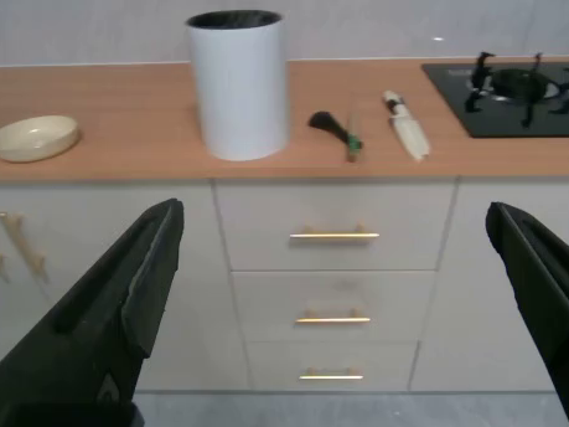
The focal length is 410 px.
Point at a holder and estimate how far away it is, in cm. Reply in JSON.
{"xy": [238, 85], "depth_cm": 53.7}
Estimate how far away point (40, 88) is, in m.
0.902
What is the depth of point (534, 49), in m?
1.019
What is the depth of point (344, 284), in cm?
75.6
